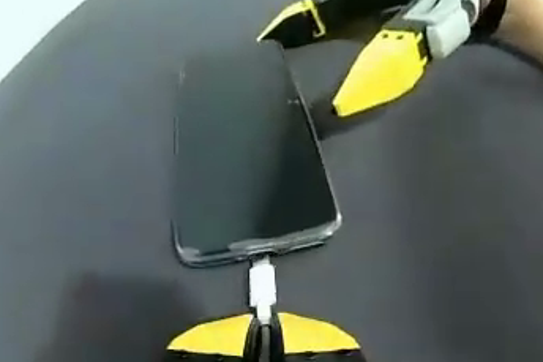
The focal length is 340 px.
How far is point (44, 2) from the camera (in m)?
0.380
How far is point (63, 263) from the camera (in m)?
0.155
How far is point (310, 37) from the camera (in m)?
0.244
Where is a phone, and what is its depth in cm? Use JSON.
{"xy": [254, 193], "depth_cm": 15.9}
